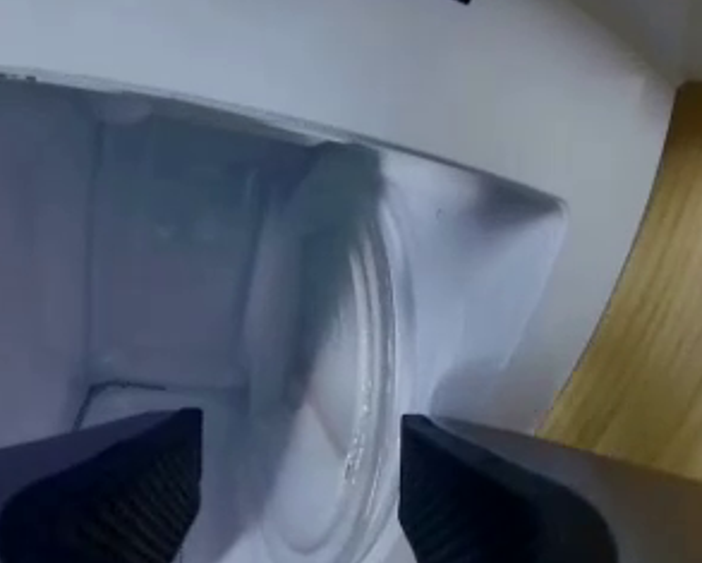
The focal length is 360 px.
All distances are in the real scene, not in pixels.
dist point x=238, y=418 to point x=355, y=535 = 23.8cm.
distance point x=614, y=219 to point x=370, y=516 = 13.6cm.
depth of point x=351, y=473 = 16.3cm.
